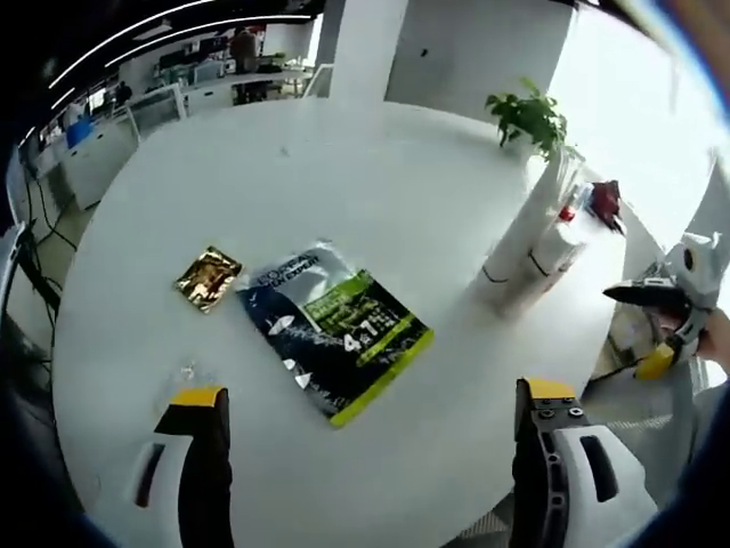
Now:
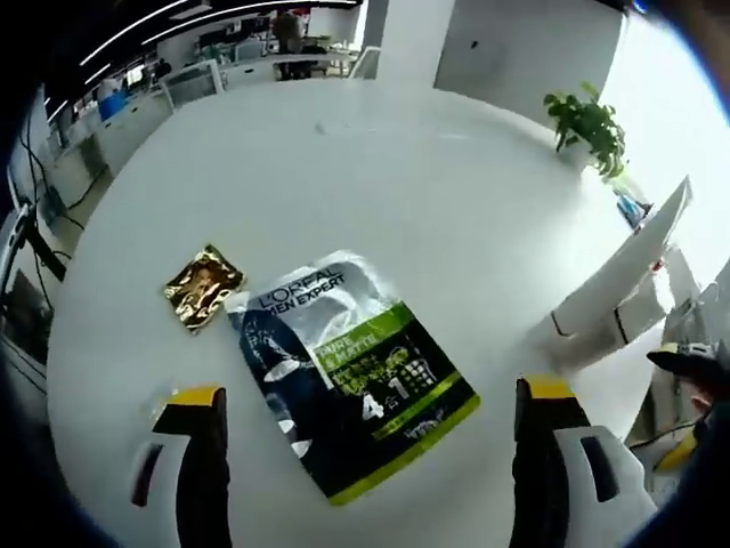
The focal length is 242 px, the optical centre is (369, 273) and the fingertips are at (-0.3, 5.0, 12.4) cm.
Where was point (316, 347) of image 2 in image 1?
[305, 305]
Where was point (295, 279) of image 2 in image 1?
[283, 263]
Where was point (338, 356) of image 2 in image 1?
[321, 310]
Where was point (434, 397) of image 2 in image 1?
[396, 333]
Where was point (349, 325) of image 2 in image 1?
[326, 289]
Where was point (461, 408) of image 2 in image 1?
[419, 339]
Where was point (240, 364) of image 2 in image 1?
[248, 327]
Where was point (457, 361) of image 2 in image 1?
[411, 307]
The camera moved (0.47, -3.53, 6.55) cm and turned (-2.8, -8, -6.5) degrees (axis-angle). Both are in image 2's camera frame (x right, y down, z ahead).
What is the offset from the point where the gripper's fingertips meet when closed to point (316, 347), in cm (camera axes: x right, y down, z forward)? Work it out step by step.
In image 1: (305, 305)
Lens distortion: small
Without the rotation = (305, 305) rotated by (2.8, 8, 6.5) degrees = (338, 287)
Parallax in y = 287 − 347 = -60 px
Pixels from centre = 287 − 273 = 14 px
Depth = (focal length × move down − pixels from centre × move ahead) / parallax = (242 × (-3.53) − 14 × 6.55) / (-60) = (-854.26 − 91.7) / (-60) = -945.96 / (-60) = 15.8 cm
Right of the camera ≈ -3.6 cm
Down from the camera ≈ 5.1 cm
Offset = (right, down, depth) − fingertips = (-3.6, 5.1, 15.8) − (-0.3, 5.0, 12.4) = (-3.3, 0.1, 3.4) cm
Between the fingers? no
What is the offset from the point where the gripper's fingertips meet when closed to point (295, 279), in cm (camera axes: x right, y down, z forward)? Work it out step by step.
In image 1: (283, 263)
Lens distortion: small
Without the rotation = (283, 263) rotated by (2.8, 8, 6.5) degrees = (321, 244)
Parallax in y = 244 − 279 = -35 px
Pixels from centre = 244 − 273 = -29 px
Depth = (focal length × move down − pixels from centre × move ahead) / parallax = (242 × (-3.53) − (-29) × 6.55) / (-35) = (-854.26 − (-189.95)) / (-35) = -664.31 / (-35) = 19.0 cm
Right of the camera ≈ -6.0 cm
Down from the camera ≈ 0.5 cm
Offset = (right, down, depth) − fingertips = (-6.0, 0.5, 19.0) − (-0.3, 5.0, 12.4) = (-5.7, -4.5, 6.6) cm
Between the fingers? no
